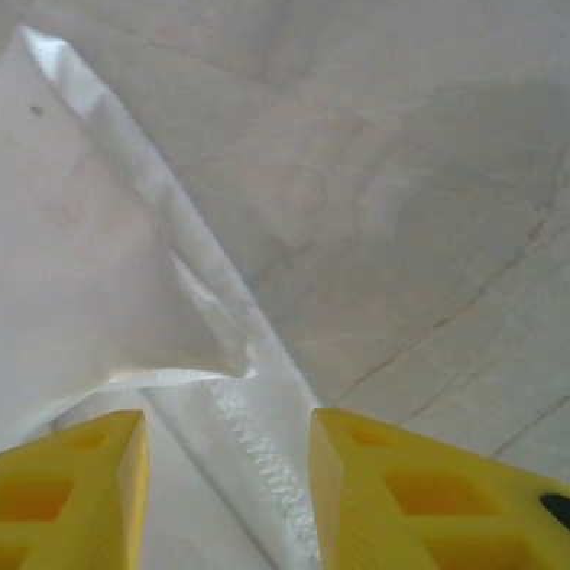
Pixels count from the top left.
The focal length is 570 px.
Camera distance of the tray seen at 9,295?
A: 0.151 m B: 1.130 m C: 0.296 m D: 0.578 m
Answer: A
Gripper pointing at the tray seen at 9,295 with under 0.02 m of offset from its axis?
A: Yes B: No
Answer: B
